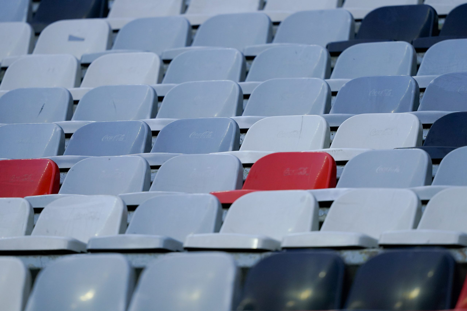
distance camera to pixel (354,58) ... 5.04 m
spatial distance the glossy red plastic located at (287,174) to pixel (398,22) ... 1.94 m
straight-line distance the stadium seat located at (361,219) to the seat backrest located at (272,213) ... 0.33 m
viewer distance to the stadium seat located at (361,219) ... 3.27 m
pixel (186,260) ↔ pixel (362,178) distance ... 1.07 m
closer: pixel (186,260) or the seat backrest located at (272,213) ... pixel (186,260)
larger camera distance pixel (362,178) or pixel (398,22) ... pixel (398,22)
